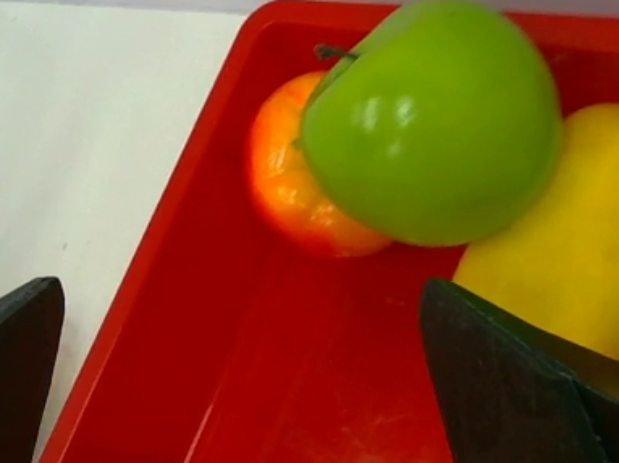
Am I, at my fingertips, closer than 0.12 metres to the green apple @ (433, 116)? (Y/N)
Y

